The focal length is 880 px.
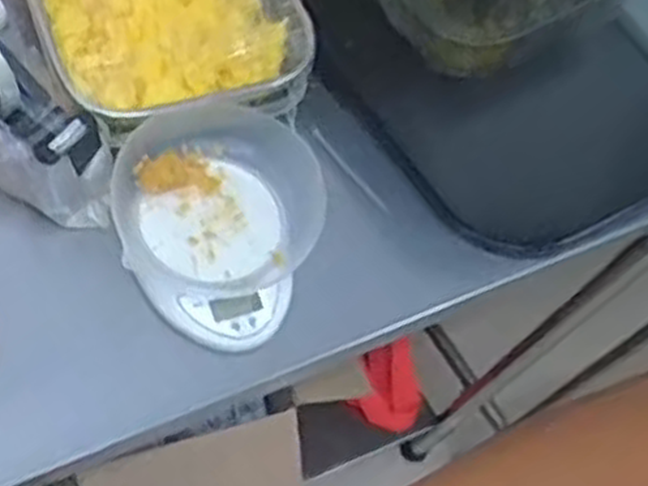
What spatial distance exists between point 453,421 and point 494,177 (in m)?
0.48

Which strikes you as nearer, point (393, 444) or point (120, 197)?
point (120, 197)

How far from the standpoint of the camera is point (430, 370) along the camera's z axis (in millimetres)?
1554

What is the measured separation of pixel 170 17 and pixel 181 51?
33 mm

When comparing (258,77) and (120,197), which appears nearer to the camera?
(120,197)

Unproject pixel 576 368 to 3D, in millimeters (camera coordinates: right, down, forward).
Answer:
(363, 197, 1480)

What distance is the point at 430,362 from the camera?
154.5 centimetres

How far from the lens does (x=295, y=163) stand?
704 millimetres

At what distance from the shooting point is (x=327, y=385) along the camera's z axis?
147.2 centimetres

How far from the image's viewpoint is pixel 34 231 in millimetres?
678

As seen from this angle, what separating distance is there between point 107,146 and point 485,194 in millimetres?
757

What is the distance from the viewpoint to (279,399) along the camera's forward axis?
120.9 cm

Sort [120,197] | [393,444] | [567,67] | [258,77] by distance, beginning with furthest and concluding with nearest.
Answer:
[393,444], [567,67], [258,77], [120,197]

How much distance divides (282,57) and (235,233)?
0.533 feet

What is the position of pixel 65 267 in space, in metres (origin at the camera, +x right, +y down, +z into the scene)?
(-0.205, 0.017, 0.689)

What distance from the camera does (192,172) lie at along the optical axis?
2.295 ft

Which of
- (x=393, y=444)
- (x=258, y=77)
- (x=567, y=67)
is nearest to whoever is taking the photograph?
(x=258, y=77)

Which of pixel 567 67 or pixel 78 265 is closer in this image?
pixel 78 265

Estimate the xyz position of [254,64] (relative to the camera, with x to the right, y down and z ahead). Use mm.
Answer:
(-61, -144, 754)

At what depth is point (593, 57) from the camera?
39.41 inches

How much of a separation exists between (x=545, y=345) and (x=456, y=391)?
19.9cm

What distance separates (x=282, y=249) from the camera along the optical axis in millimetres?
698

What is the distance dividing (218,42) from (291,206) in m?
0.15
